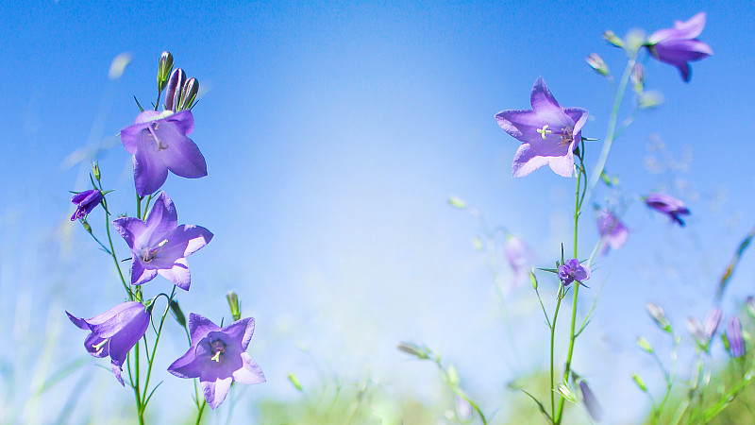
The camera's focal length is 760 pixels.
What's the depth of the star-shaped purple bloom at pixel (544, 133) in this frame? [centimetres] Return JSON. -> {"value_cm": 20.4}
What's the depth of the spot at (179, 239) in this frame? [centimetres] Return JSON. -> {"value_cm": 18.4}
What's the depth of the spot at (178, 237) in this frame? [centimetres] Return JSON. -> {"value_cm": 18.4}
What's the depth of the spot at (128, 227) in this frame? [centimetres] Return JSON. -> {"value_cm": 17.5}
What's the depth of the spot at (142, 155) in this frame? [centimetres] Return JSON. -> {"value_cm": 17.6}
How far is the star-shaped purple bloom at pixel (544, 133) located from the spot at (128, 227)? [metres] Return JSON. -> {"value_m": 0.109}
